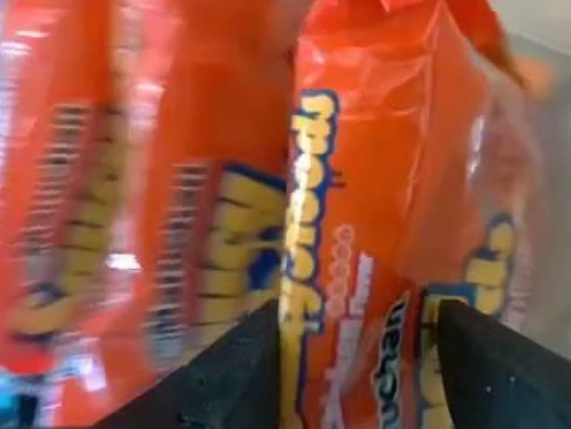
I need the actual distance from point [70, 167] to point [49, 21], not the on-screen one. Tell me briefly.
Approximately 34 millimetres.
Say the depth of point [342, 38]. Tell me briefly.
Roughly 88 millimetres from the viewpoint.
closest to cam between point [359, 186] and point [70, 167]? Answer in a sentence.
Point [359, 186] is closer to the camera.
